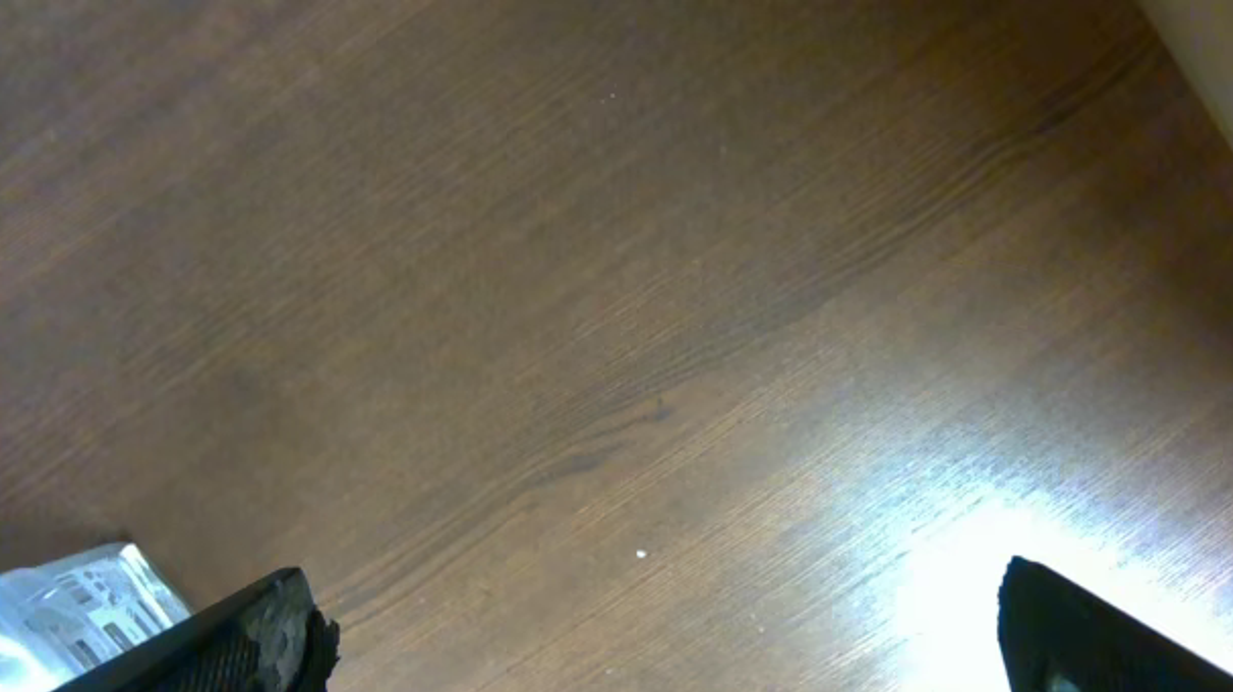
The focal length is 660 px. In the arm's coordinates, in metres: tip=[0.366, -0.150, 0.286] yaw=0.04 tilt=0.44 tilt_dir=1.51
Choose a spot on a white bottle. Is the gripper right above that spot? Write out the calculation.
White bottle: at (82, 607)
Going straight down, the gripper lands at: (610, 426)
Offset right in the picture ≈ -0.265 m
Offset up in the picture ≈ -0.087 m
Picture right, in the arm's axes = (cos(yaw), sin(yaw)) = (cos(0.04), sin(0.04)) = (0.999, 0.040)
Picture up, in the arm's axes = (-sin(yaw), cos(yaw)) = (-0.040, 0.999)
Move = offset right × picture right + offset up × picture up = -0.265 × (0.999, 0.040) + (-0.087) × (-0.040, 0.999) = (-0.261, -0.098) m
New position = tip + move = (0.366, -0.150) + (-0.261, -0.098) = (0.105, -0.248) m
Length of the move = √((-0.261)² + (-0.098)²) = 0.279 m
Lined up (within 0.02 m)? 0.279 ≥ 0.02, so no
